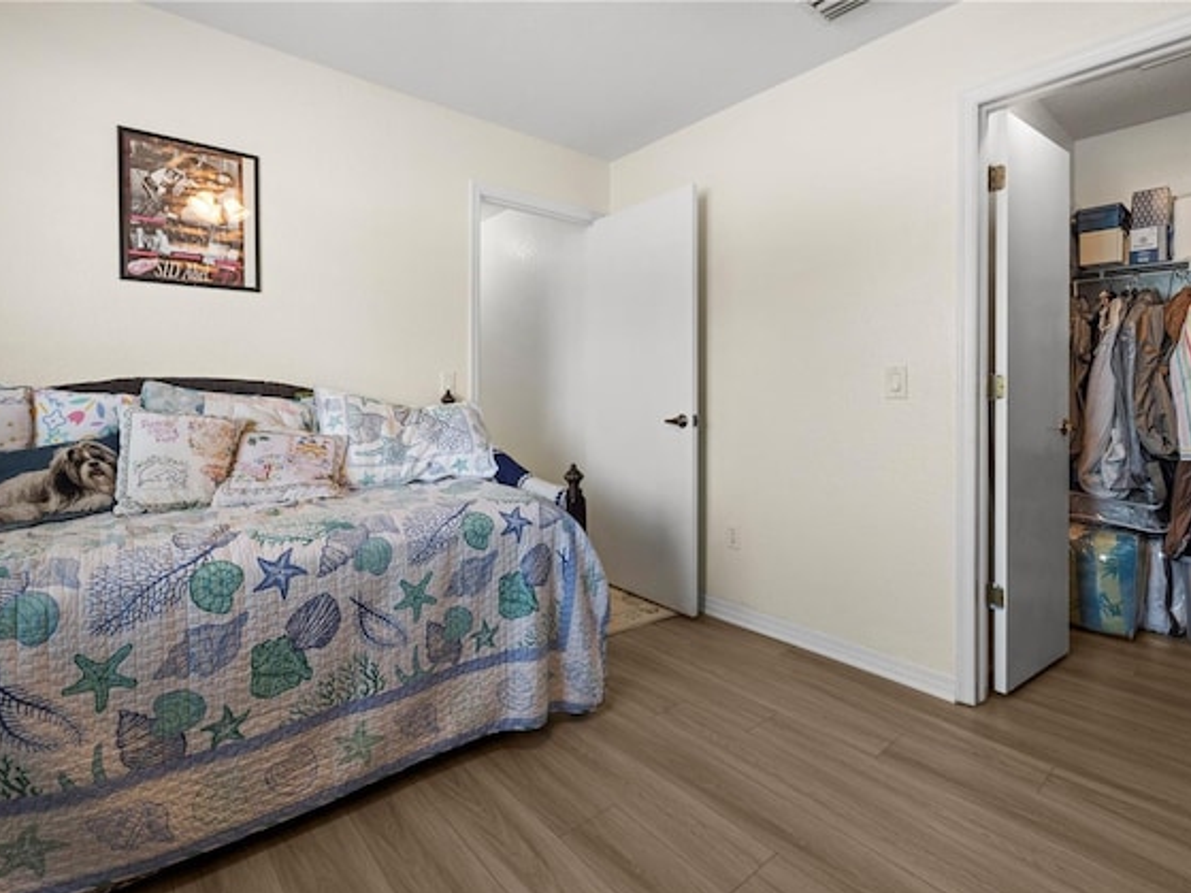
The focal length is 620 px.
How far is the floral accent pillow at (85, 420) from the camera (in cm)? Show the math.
Edge pixels: (33, 405), (138, 405)
Actual span ≈ 32.2 cm
Span in the image = 138 − 33 = 105 px
Distance = focal length × actual span ÷ span in the image = 620 × 32.2 ÷ 105 = 190.1 cm
